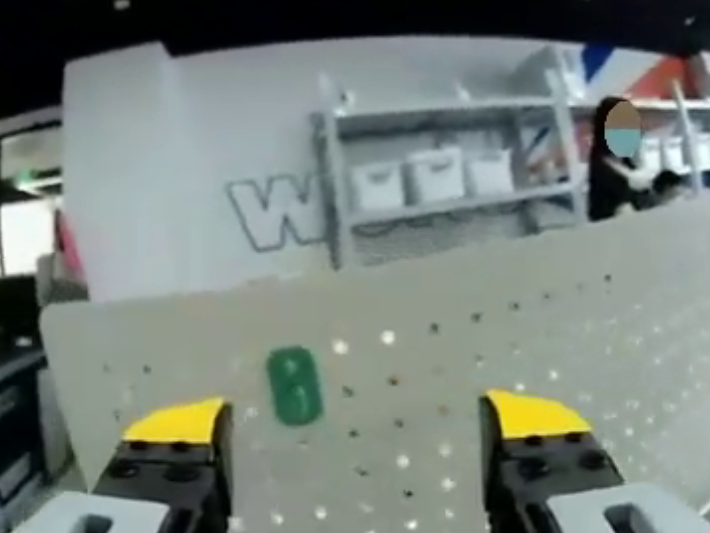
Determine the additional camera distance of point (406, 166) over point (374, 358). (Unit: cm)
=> About 194.3cm.
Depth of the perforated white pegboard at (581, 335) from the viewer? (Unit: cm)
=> About 24.3cm.
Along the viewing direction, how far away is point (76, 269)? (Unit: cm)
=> About 211.4cm.
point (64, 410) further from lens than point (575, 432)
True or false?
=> True.
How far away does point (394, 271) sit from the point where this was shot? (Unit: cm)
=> About 21.8cm.
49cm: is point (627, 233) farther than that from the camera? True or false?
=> False.
